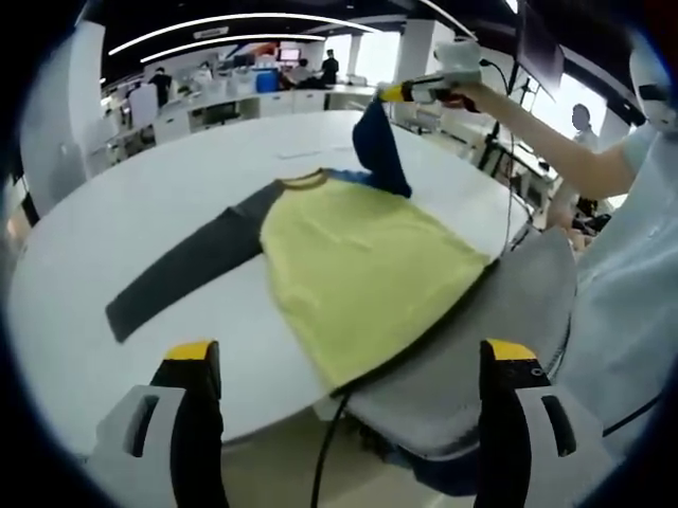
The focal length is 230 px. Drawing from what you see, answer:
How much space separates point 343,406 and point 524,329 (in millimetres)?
325

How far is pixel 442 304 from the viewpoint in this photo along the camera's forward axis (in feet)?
1.028

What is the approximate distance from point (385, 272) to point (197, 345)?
0.967 ft

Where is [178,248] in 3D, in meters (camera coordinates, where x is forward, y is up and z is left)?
(0.323, 0.001, 0.307)

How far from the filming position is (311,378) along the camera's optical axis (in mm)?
222

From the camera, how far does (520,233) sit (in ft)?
1.661

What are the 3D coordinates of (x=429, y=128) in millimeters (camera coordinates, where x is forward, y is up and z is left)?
(3153, 1984, -1349)

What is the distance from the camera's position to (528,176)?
1627 mm

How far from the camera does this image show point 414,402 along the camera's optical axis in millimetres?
208

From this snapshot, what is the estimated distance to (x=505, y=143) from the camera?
0.745m

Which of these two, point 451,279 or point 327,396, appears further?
point 451,279

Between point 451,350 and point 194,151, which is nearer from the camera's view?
point 451,350

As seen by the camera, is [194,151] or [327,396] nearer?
[327,396]

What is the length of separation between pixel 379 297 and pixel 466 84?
368 millimetres

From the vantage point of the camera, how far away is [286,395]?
20.3 centimetres

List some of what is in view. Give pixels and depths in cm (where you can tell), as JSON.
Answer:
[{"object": "large white worktop", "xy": [159, 191], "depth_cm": 44.6}, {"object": "yellow-bodied garment", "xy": [366, 270], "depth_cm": 34.7}, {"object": "black cable", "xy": [323, 450]}, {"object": "grey padded chair", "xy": [456, 347], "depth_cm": 26.5}]

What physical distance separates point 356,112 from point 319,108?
4.710ft

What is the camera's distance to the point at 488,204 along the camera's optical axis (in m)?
0.583
